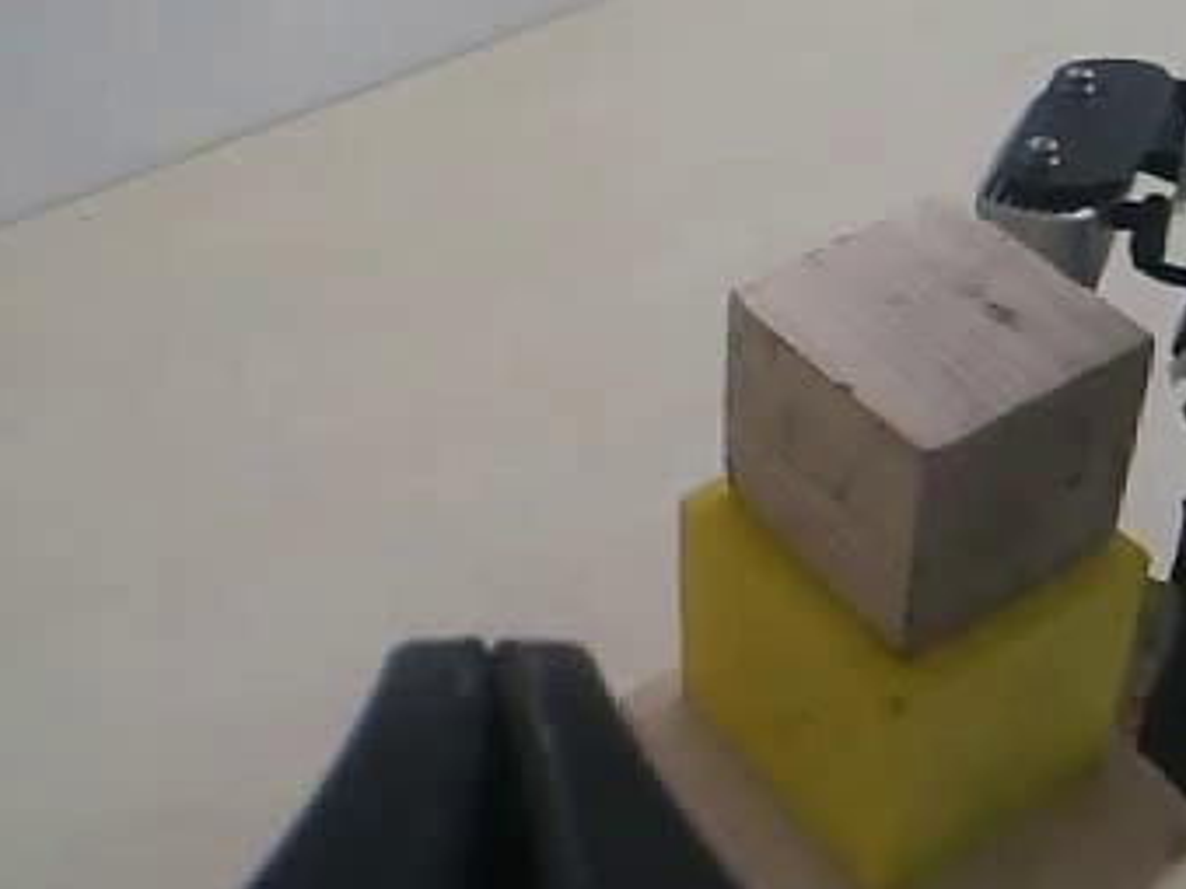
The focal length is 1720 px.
1. Is the wooden cube at pixel [932, 397] too wide to fit between gripper fingers that open to 6in? Write 1 for yes and 0 for no.
0
2. Which vertical direction in the frame gets the yellow cube at pixel [900, 757] over to the wooden cube at pixel [932, 397]?
Up.
3. Determine whether the wooden cube at pixel [932, 397] must move left or right to become horizontally centred in the image.
Left.
